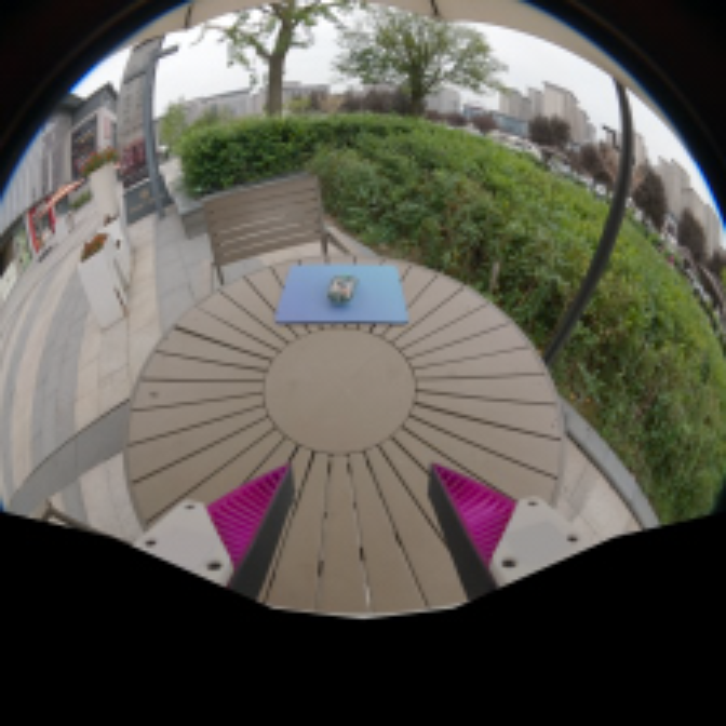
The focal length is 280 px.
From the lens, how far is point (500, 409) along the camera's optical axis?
0.434 metres

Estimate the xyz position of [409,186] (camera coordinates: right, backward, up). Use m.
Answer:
(0.397, -2.061, 1.495)

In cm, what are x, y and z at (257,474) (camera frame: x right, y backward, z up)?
(-14.7, -35.3, -15.7)

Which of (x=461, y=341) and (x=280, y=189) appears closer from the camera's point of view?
(x=461, y=341)

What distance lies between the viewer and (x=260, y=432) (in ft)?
1.298

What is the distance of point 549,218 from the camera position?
55.37 inches

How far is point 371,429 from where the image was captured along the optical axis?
1.345 ft

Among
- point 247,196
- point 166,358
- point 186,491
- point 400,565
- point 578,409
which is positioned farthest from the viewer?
point 578,409

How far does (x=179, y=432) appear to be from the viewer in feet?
1.239

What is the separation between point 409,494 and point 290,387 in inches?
9.81

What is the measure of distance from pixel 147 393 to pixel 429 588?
55.8 centimetres

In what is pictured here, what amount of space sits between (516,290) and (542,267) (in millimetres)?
251

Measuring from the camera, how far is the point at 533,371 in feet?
1.606

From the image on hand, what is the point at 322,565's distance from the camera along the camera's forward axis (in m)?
0.286

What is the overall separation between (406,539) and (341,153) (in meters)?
3.028

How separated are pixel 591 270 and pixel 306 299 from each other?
2.662 ft

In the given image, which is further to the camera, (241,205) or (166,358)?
(241,205)

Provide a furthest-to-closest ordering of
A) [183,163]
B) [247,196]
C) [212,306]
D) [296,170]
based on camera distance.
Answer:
[296,170]
[183,163]
[247,196]
[212,306]

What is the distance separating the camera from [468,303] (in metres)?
0.611

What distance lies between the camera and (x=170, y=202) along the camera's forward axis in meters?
3.442

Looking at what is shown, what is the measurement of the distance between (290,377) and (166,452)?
24.9 cm

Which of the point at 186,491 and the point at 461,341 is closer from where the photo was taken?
the point at 186,491

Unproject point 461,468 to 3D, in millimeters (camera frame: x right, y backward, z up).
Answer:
(142, -371, -153)
